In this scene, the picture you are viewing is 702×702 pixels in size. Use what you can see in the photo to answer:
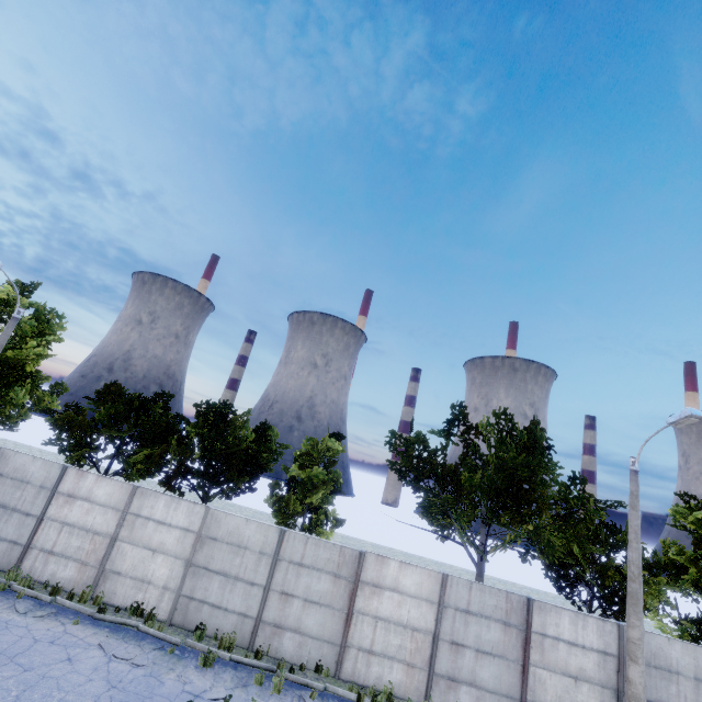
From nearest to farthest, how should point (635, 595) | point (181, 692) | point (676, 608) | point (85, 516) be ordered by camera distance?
1. point (181, 692)
2. point (635, 595)
3. point (85, 516)
4. point (676, 608)

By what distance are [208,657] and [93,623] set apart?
385cm

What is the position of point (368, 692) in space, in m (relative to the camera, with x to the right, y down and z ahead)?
(0.52, 10.53, 10.81)

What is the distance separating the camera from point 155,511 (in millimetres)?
12820

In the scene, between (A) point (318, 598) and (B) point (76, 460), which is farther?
(B) point (76, 460)

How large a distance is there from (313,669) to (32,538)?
35.6ft

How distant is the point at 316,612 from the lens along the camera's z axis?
11.7 m

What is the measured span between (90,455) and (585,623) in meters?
21.3

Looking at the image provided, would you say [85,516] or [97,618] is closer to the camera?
[97,618]

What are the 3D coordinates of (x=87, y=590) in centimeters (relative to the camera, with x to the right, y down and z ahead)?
(-905, 822, 1204)

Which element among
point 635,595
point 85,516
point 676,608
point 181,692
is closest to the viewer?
point 181,692

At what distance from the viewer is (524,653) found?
11344mm

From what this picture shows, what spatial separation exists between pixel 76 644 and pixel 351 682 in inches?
319

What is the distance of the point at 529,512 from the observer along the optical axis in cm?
1216

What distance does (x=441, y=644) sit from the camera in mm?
11461

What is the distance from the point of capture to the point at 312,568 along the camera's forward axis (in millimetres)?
12078

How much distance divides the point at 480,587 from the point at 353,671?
493 centimetres

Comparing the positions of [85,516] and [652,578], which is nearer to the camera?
[85,516]

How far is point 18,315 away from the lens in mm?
14055

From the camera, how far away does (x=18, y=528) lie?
1268 cm

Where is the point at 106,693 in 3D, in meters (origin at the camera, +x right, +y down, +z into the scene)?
(-5.74, 8.06, 8.25)

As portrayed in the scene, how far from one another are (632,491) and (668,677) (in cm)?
574

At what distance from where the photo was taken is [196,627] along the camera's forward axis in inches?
451
